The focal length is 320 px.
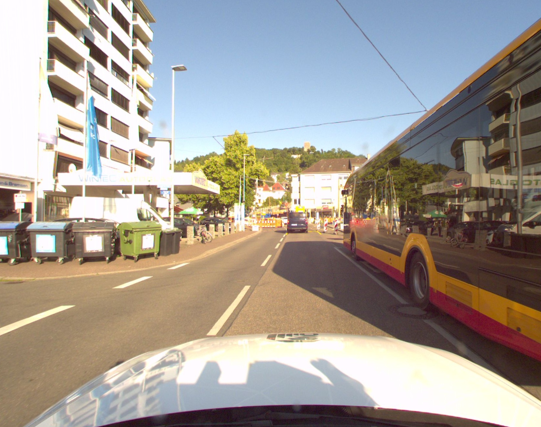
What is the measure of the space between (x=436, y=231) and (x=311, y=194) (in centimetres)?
7507

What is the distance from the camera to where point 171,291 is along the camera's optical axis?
21.9ft

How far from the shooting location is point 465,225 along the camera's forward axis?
3533 millimetres

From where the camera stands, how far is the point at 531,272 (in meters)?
2.48

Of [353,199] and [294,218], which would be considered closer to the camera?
[353,199]

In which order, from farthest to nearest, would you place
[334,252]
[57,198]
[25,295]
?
[57,198] > [334,252] > [25,295]

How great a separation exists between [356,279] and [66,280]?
24.6ft

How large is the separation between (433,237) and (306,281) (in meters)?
3.53

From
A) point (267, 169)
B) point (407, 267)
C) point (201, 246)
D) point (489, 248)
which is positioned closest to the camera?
point (489, 248)

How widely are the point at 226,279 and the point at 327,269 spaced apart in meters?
2.98

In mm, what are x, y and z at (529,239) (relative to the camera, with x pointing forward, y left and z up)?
(2509, -2170, -217)

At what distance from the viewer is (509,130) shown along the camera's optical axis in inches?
127

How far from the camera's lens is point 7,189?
20496 mm

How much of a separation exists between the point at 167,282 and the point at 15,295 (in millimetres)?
2930

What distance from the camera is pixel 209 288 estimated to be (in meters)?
6.80

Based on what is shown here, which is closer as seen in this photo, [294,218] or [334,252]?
[334,252]

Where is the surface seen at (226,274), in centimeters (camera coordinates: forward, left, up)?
(863, 118, -162)

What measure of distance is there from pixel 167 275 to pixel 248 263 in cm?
271

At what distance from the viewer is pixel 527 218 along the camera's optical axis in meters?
2.70

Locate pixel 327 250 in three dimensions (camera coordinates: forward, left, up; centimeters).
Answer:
(1398, -258, -165)

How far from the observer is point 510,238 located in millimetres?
2759

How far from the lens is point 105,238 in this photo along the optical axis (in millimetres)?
11385

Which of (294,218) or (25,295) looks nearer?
(25,295)
